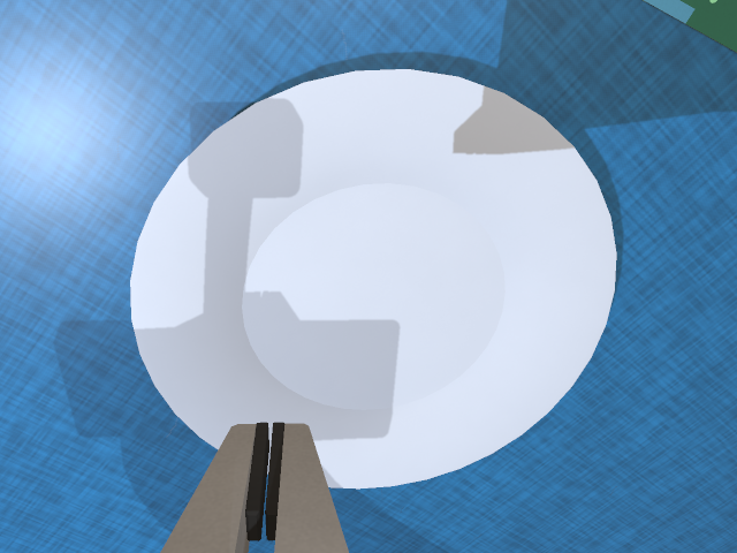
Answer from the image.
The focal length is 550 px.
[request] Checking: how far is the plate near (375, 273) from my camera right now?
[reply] In this image, the depth of the plate near (375, 273) is roughly 9.2 inches.
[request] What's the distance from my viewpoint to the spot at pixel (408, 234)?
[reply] In this image, the depth of the spot at pixel (408, 234) is roughly 8.9 inches.
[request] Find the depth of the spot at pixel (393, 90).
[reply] The depth at the spot at pixel (393, 90) is 7.5 inches.
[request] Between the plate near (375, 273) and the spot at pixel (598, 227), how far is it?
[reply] The distance from the spot at pixel (598, 227) to the plate near (375, 273) is 3.6 inches.
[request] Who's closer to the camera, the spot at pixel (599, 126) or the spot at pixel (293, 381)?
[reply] The nearer to the camera, of the spot at pixel (599, 126) and the spot at pixel (293, 381), is the spot at pixel (599, 126).
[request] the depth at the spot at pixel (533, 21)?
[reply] From the lens, the spot at pixel (533, 21) is about 7.8 inches away.
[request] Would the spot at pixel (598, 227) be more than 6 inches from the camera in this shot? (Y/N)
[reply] Y
